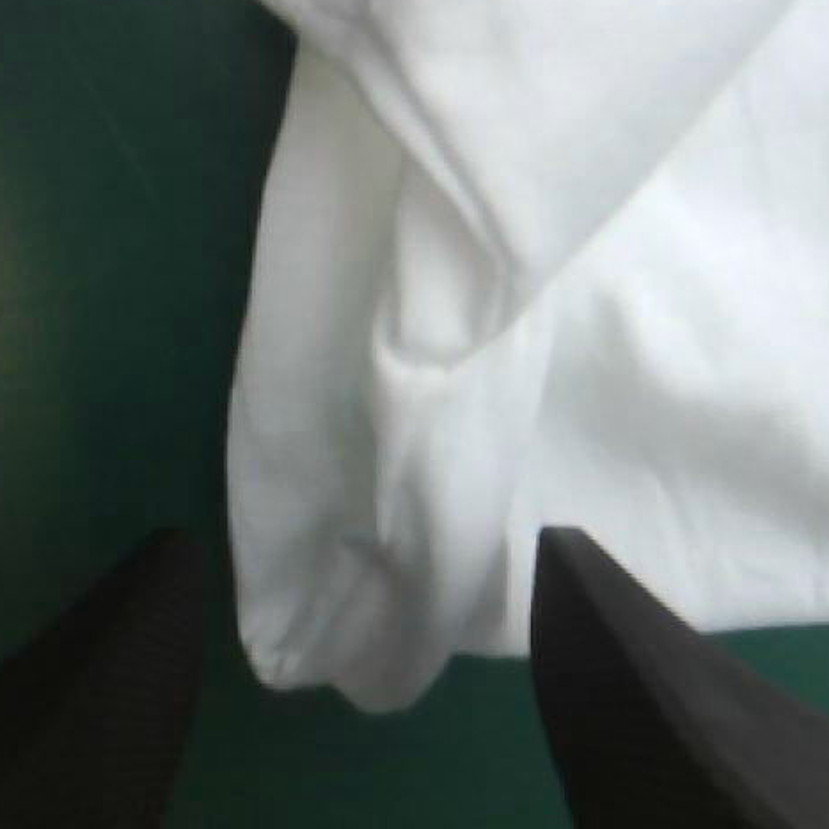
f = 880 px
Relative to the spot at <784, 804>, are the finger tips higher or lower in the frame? higher
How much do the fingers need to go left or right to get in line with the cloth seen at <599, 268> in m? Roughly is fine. 0.03 meters to the right
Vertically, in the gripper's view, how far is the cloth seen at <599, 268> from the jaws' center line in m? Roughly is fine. 0.04 meters up
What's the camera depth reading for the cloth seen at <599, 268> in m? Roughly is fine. roughly 0.13 meters
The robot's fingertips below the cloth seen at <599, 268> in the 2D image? yes
